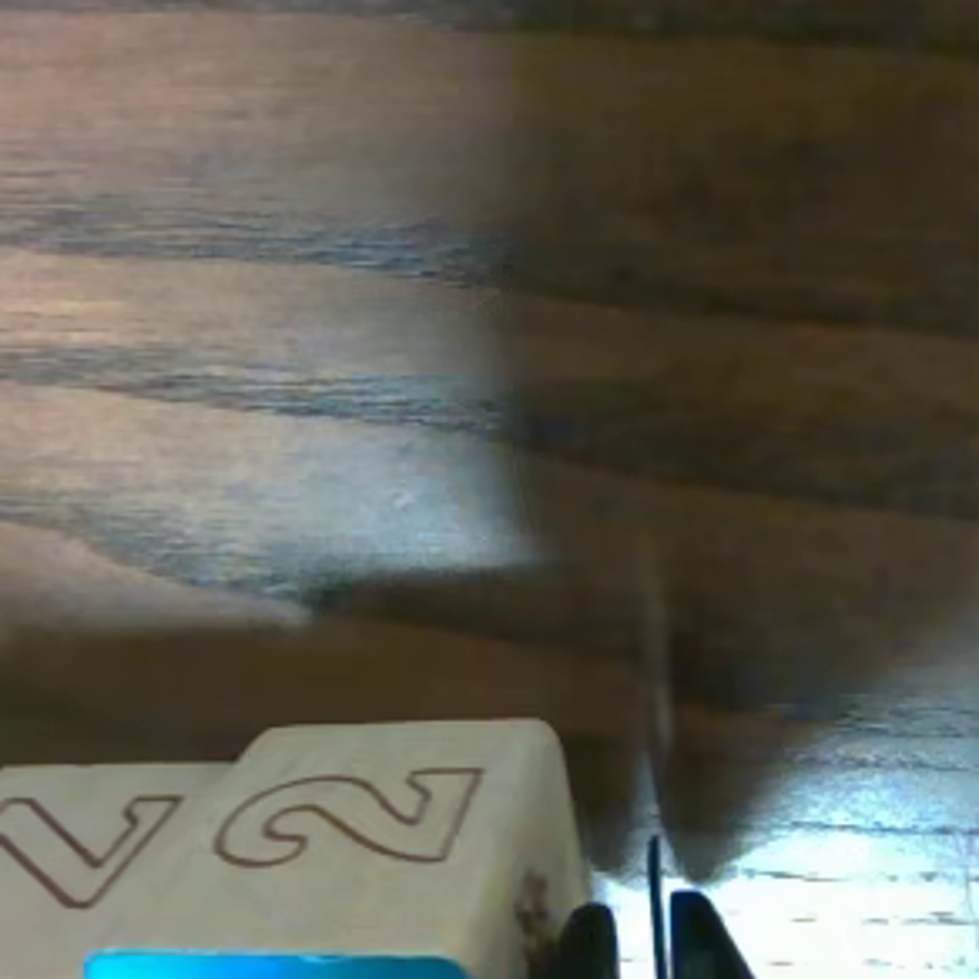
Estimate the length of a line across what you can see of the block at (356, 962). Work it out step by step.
Actual size: about 3.1 cm
Edges: (92, 962), (528, 962)
Size in the image = 528 - 92 = 436 px
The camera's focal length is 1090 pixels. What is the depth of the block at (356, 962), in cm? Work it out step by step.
Depth = focal length * actual size / size in the image = 1090 * 3.1 / 436 = 7.8 cm
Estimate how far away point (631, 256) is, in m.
0.08
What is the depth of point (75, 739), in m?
0.11
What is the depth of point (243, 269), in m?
0.08
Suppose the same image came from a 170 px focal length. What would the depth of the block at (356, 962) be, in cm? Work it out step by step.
Depth = focal length * actual size / size in the image = 170 * 3.1 / 436 = 1.2 cm
